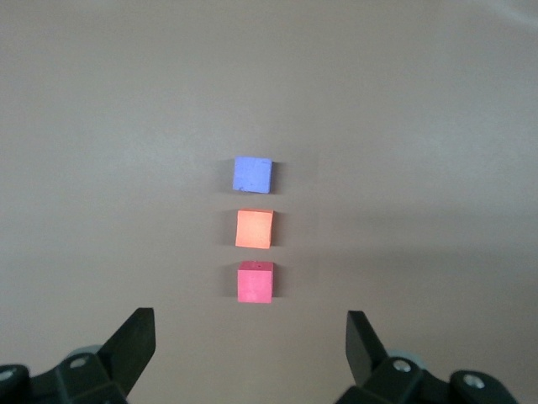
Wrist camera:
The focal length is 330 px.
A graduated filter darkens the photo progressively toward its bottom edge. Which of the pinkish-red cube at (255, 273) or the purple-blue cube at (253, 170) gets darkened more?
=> the pinkish-red cube
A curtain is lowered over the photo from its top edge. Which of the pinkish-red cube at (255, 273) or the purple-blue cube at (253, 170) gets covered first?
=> the purple-blue cube
